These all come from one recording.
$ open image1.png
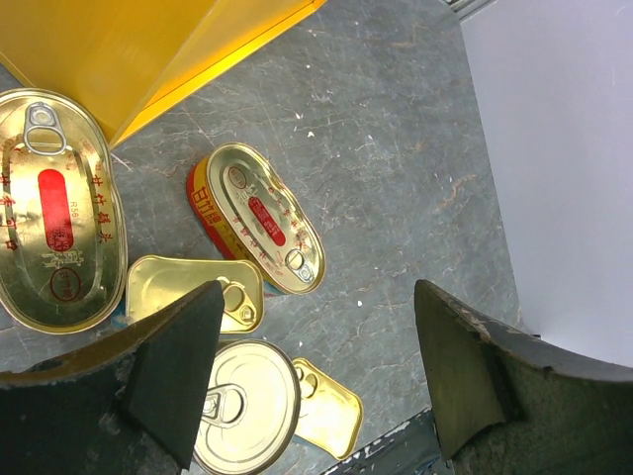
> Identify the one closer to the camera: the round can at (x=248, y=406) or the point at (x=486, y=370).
point at (x=486, y=370)
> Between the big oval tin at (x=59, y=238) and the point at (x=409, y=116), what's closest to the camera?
big oval tin at (x=59, y=238)
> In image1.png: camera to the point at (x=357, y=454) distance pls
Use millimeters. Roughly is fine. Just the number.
403
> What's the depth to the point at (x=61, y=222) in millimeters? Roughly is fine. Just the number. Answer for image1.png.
229
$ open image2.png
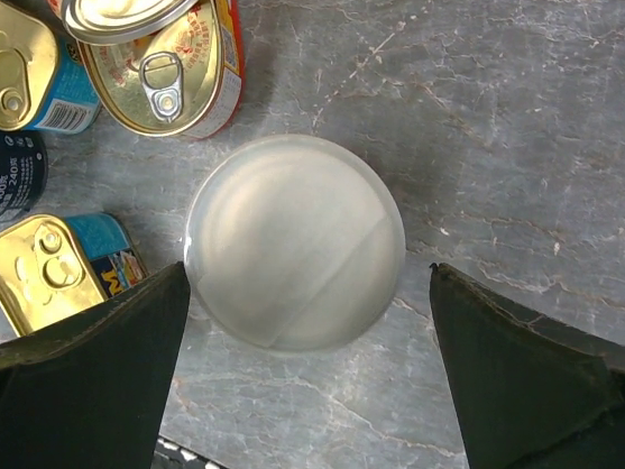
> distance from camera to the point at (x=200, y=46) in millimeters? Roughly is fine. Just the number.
202
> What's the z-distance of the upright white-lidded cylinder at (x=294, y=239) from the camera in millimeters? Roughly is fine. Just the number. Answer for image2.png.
126
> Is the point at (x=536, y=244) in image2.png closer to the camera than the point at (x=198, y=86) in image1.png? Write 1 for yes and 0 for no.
1
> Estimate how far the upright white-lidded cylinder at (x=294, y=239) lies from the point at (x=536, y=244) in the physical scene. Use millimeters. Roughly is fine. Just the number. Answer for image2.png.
166
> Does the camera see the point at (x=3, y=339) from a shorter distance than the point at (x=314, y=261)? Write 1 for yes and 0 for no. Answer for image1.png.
1
